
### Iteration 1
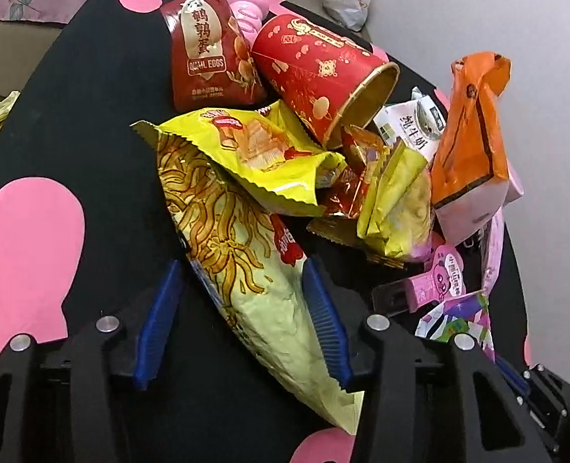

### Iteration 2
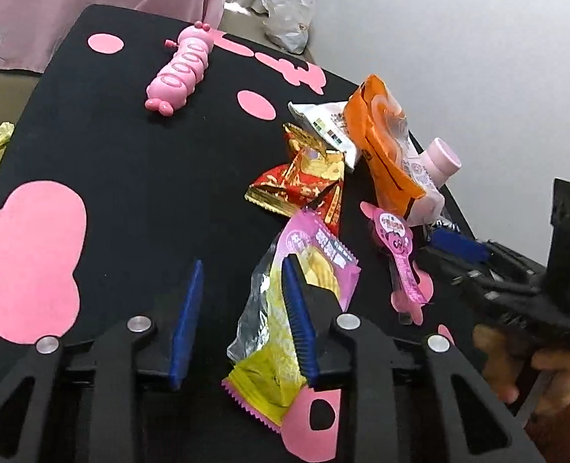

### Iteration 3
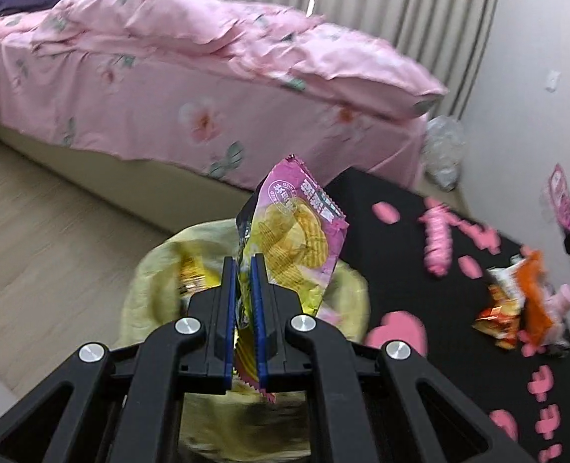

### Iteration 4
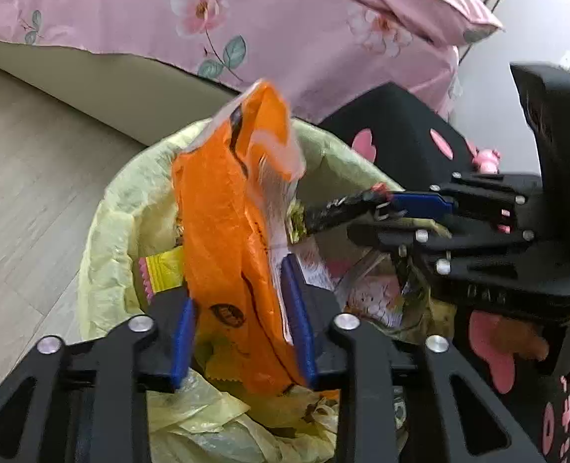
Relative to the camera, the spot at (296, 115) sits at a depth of 0.55 m.
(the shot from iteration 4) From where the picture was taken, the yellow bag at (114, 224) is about 0.12 m away.
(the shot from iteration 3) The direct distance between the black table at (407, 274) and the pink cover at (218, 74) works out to 0.53 m.
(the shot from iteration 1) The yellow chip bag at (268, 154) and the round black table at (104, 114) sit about 0.09 m from each other.
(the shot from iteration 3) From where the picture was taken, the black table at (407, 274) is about 0.35 m away.
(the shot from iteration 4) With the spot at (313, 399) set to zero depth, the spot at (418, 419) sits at -0.06 m.
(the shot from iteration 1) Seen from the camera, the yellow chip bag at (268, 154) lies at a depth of 0.12 m.
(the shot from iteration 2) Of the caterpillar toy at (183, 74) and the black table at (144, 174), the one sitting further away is the caterpillar toy.
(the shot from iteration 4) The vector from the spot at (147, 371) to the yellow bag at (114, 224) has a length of 0.07 m.
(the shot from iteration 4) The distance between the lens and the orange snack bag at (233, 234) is 0.10 m.
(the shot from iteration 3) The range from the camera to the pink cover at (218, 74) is 0.57 m.
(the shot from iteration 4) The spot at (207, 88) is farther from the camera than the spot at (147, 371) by 0.48 m.
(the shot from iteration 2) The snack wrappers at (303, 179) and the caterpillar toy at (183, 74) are 0.13 m apart.
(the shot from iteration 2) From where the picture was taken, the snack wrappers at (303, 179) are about 0.22 m away.
